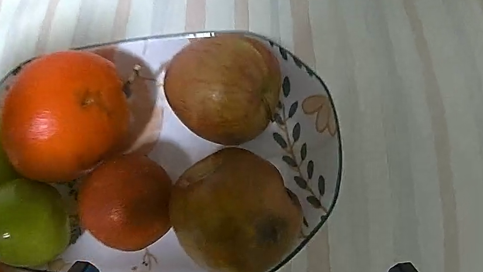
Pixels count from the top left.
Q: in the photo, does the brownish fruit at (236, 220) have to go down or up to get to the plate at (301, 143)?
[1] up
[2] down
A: [1]
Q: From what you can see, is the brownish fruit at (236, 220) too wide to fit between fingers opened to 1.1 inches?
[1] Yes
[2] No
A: [1]
